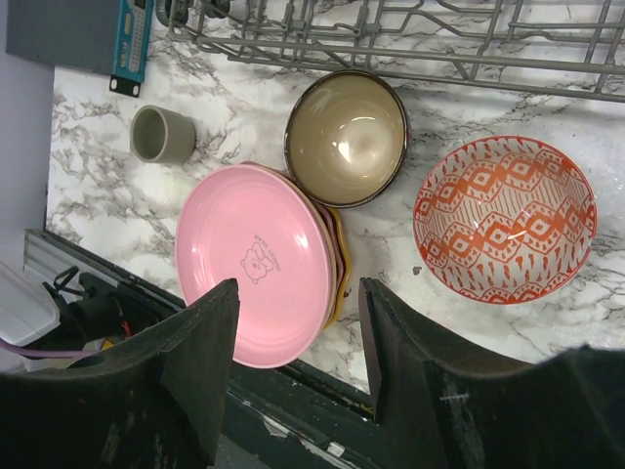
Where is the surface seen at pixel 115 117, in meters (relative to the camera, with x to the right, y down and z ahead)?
(-0.292, -0.175, 0.555)

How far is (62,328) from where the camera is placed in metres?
0.485

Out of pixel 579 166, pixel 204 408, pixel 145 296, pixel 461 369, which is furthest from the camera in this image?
pixel 145 296

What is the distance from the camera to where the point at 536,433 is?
0.038 metres

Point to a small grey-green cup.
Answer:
(161, 134)

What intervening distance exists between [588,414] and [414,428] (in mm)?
48

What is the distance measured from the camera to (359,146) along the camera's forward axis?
0.361 m

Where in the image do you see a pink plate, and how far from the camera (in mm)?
(256,278), 394 mm

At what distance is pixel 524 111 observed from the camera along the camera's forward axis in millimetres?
302

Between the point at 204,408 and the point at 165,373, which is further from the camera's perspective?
the point at 204,408

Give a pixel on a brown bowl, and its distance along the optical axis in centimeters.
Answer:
(347, 137), 36.4 centimeters

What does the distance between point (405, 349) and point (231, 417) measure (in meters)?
0.469

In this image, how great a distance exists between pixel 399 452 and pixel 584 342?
28.4cm

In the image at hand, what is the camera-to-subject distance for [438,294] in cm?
34.7

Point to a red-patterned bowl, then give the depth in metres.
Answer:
(505, 220), 0.307 metres

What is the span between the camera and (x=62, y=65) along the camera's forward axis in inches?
21.34

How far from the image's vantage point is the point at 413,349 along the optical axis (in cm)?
8.0

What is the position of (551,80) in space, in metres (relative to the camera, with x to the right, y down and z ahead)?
(0.181, -0.120, 0.291)

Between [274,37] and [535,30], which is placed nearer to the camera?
[535,30]

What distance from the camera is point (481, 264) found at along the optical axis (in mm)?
310

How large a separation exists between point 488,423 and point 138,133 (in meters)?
0.501
